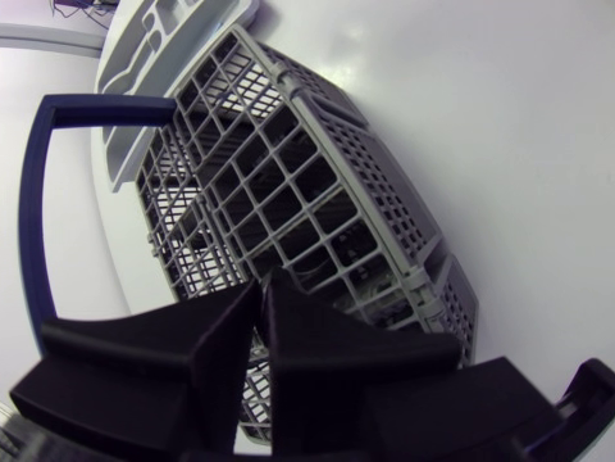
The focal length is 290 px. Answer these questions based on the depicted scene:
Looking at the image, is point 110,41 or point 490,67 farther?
point 110,41

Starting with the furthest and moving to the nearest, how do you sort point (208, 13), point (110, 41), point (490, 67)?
1. point (110, 41)
2. point (208, 13)
3. point (490, 67)

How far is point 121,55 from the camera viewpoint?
40.4cm

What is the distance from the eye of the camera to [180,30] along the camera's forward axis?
0.275m

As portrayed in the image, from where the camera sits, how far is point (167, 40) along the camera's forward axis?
284 mm

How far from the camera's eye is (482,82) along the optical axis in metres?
0.162

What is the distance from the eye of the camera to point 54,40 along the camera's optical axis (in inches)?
17.42

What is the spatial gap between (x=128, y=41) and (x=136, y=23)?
0.042m

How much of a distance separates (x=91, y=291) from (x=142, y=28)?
55.5 cm

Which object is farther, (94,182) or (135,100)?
(94,182)

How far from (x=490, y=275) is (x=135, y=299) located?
1.926 ft

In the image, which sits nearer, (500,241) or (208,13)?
(500,241)

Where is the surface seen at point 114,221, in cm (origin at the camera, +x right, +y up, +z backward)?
(-40.9, 1.4, -52.2)

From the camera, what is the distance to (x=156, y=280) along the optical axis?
0.432m

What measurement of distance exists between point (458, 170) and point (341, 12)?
0.173 metres

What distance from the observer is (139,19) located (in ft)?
1.166

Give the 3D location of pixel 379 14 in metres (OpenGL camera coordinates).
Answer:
(0.067, 0.180, -0.191)

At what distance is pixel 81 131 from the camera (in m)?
0.664

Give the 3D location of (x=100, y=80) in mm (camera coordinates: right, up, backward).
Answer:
(-417, 304, -422)

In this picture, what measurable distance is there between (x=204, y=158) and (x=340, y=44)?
16.4 centimetres

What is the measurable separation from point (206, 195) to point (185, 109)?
2.20 inches

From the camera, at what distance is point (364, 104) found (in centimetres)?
21.5

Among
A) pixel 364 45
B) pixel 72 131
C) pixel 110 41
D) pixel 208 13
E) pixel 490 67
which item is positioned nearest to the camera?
pixel 490 67
